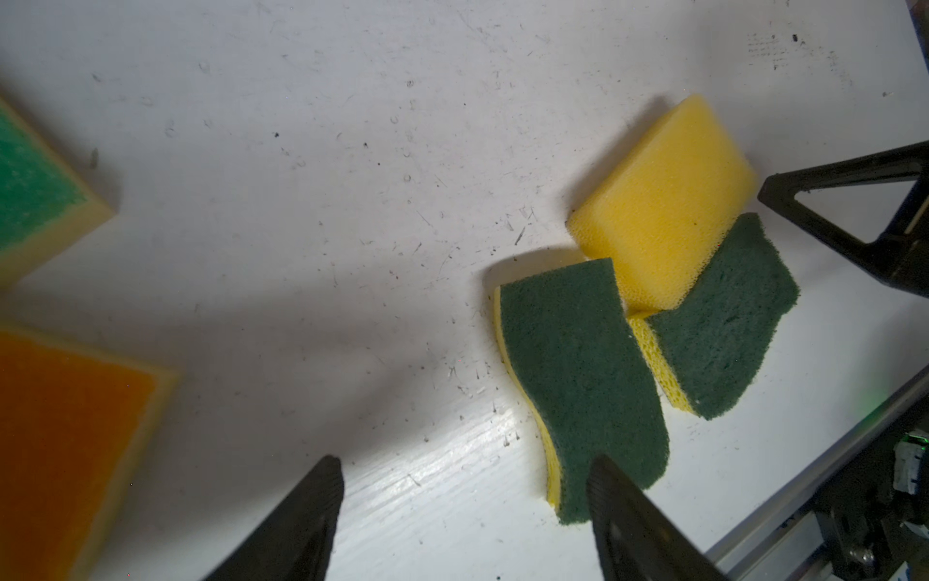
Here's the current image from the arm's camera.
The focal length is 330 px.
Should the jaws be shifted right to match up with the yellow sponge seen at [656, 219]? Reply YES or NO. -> YES.
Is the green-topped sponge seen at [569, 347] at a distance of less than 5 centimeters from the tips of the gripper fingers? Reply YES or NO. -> NO.
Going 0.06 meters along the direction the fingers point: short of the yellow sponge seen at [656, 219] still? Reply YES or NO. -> YES.
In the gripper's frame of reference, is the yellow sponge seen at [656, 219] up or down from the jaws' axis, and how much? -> Up: 3.7 centimeters.
